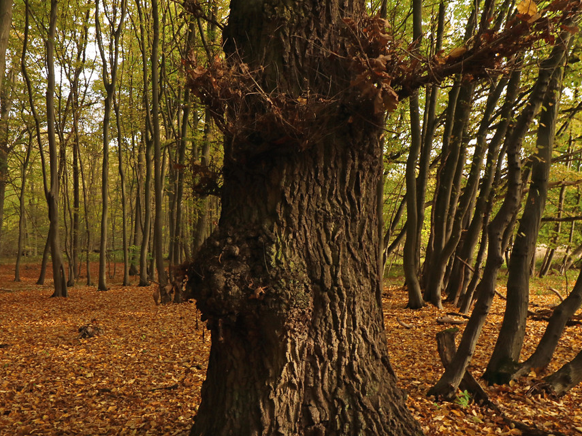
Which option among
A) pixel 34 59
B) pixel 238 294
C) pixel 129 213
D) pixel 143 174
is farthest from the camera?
pixel 129 213

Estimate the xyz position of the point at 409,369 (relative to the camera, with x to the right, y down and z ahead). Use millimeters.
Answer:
(1452, 1973, 5733)

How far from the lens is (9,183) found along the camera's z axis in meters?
17.8

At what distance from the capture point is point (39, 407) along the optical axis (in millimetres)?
4338

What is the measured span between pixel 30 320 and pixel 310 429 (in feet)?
28.8

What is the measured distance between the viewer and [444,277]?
11098 millimetres

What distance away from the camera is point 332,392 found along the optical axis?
8.79 ft

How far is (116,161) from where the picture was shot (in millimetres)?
27551

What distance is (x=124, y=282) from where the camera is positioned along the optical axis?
15627 millimetres

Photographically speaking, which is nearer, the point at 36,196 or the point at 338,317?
the point at 338,317

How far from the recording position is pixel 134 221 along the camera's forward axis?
19.5 meters

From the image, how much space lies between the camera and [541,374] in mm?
5201

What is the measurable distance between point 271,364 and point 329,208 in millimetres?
1020

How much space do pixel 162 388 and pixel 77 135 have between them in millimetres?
12419

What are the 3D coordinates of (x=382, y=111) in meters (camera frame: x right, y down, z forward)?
(0.49, -0.60, 2.56)

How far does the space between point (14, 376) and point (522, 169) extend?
6706 millimetres

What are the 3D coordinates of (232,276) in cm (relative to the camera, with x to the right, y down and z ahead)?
(-36, 35, 244)

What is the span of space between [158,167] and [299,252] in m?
11.4

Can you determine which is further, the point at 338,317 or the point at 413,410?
the point at 413,410

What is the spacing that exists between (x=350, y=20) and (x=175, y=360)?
5.31 m

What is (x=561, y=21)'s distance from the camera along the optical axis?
263 centimetres

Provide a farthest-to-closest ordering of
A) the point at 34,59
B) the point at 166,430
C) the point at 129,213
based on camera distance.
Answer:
1. the point at 129,213
2. the point at 34,59
3. the point at 166,430
